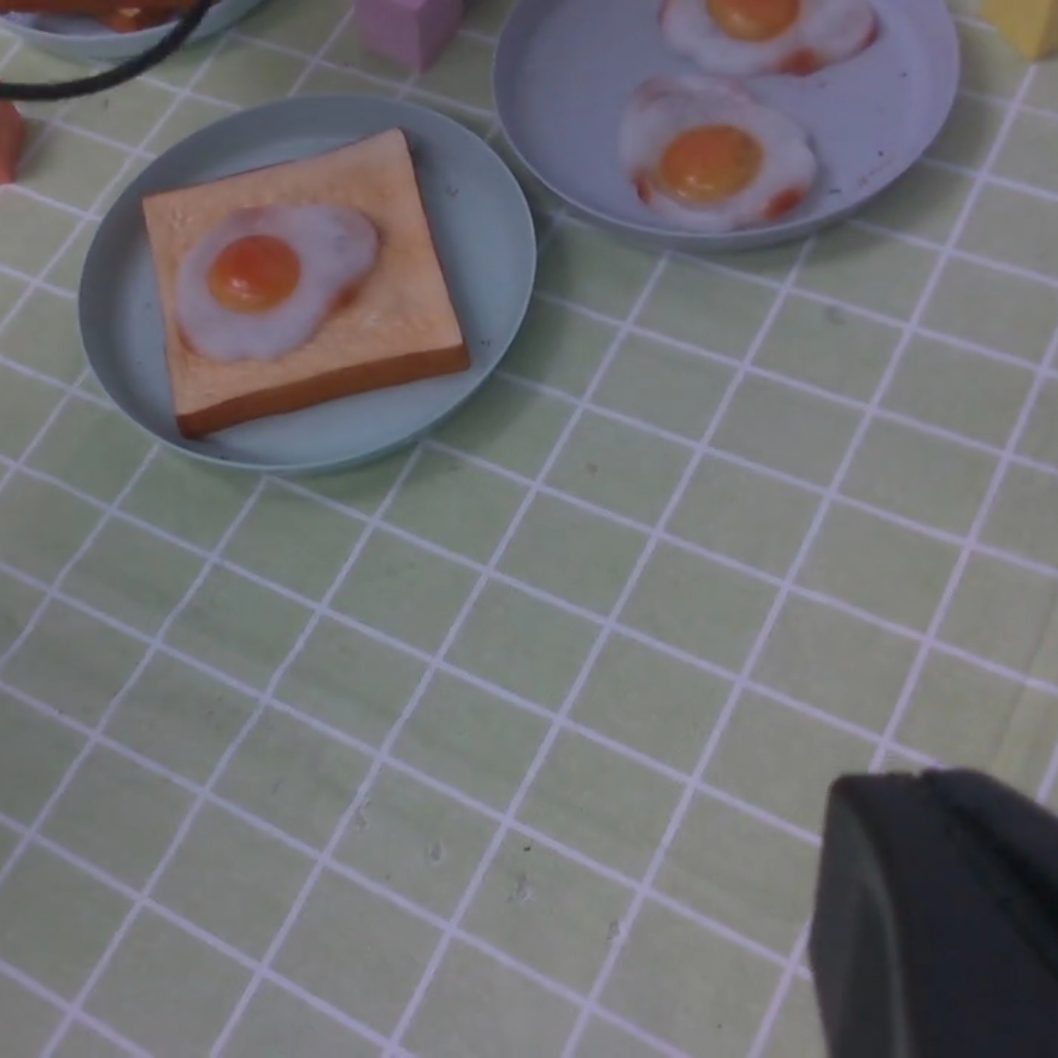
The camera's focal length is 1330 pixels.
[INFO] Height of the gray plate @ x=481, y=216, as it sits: 16 mm
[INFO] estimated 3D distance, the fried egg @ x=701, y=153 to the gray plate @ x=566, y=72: 79 mm
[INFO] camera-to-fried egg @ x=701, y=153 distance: 540 mm
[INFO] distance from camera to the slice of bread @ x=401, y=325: 513 mm
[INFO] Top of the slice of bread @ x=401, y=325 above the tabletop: 20 mm
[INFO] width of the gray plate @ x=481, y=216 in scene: 185 mm
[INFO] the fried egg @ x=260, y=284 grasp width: 76 mm
